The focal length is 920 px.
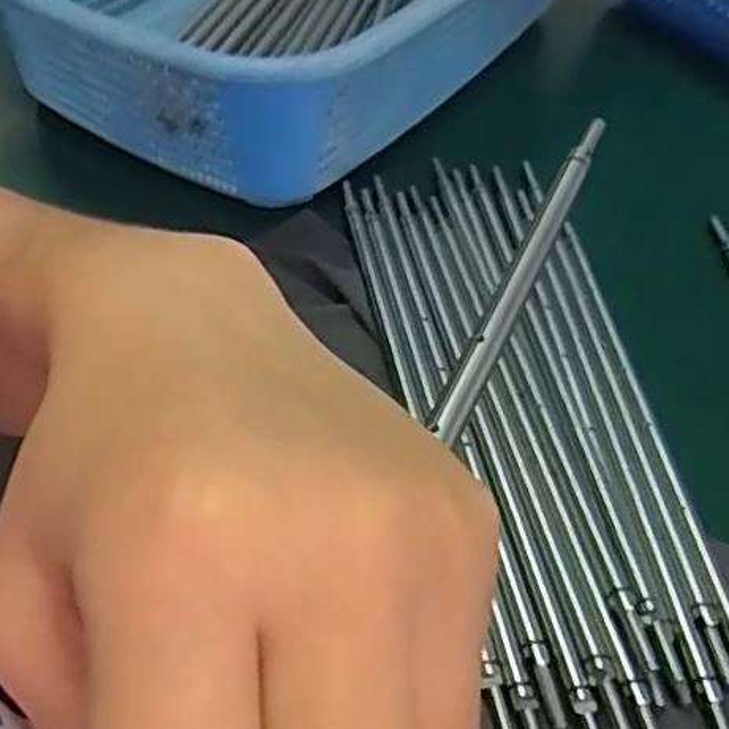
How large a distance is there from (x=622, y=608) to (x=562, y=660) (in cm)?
2.6

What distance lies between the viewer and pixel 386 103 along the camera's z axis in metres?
0.450

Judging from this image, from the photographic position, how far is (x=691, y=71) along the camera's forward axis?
22.14 inches

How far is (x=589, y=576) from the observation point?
300 millimetres

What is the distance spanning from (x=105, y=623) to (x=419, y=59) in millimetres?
387

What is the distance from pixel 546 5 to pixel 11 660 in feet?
1.806

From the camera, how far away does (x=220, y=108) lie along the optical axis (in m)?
0.395

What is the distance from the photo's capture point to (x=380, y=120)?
460 mm

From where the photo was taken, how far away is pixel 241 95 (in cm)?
38.3

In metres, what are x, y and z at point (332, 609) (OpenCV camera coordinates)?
(-0.004, 0.029, 0.106)

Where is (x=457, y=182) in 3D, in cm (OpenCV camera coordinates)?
(4.5, -8.8, 45.7)

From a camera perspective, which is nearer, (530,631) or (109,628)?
(109,628)

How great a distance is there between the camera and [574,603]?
29.4 cm

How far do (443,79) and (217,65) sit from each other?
0.549 feet

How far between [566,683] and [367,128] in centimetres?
27.9

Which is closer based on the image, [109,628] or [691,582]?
[109,628]

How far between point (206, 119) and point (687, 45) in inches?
12.21

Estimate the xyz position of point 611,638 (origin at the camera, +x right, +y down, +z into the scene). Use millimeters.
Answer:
(77, 86, 287)

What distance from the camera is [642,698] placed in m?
0.274

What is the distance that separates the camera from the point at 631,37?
58.8 centimetres
